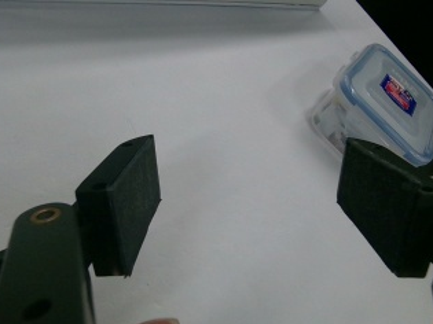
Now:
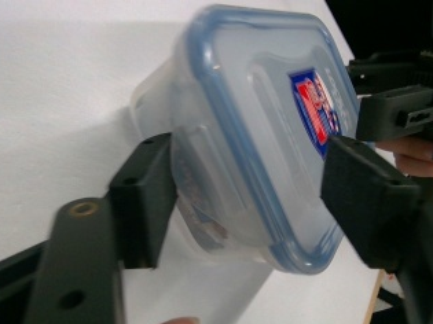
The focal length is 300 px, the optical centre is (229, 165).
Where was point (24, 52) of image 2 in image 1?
[199, 117]
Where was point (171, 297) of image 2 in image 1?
[286, 245]
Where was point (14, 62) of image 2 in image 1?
[196, 122]
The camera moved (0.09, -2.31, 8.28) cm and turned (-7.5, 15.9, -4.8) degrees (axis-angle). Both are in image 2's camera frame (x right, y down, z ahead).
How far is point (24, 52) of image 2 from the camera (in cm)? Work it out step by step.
Match in image 1: (199, 117)
Lens distortion: small
Corrected for the turn = (199, 117) rotated by (7.5, -15.9, 4.8) degrees = (114, 64)
Parallax in x = 114 - 24 = 90 px
Pixels from centre = 114 - 229 = -115 px
Depth = (focal length * move right - pixels from centre * move ahead) / parallax = (300 * 0.09 - (-115) * 8.28) / 90 = (27 - (-952.2)) / 90 = 979.2 / 90 = 10.9 cm
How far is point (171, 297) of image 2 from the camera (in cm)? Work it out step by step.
Match in image 1: (286, 245)
Lens distortion: small
Corrected for the turn = (286, 245) rotated by (7.5, -15.9, 4.8) degrees = (197, 204)
Parallax in y = 204 - 297 = -93 px
Pixels from centre = 204 - 165 = 39 px
Depth = (focal length * move down - pixels from centre * move ahead) / parallax = (300 * (-2.31) - 39 * 8.28) / (-93) = (-693 - 322.92) / (-93) = -1015.92 / (-93) = 10.9 cm
